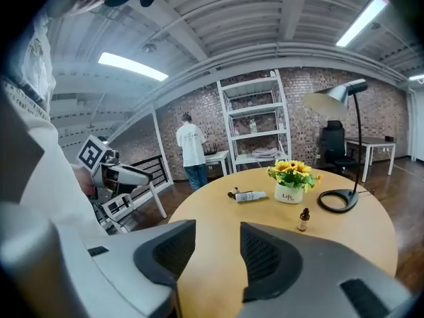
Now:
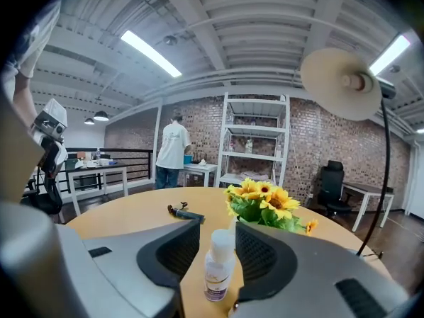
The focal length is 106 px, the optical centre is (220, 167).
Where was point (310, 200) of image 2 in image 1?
[318, 160]
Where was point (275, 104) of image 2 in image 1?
[267, 81]
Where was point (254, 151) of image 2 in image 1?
[258, 129]
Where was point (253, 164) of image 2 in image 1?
[259, 140]
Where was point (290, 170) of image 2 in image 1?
[294, 137]
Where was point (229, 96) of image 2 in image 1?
[221, 84]
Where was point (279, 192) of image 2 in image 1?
[299, 164]
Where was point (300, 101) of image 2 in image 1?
[288, 70]
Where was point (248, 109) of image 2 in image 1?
[241, 91]
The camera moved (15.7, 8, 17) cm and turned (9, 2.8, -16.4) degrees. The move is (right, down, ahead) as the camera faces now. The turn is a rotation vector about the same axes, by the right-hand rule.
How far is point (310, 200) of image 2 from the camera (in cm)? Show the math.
Same point in image 1: (318, 160)
Lens distortion: too large to triangulate
Depth by eye ≈ 180.5 cm
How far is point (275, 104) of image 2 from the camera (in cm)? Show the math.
Same point in image 1: (267, 81)
Lens distortion: too large to triangulate
Depth by eye ≈ 139.4 cm
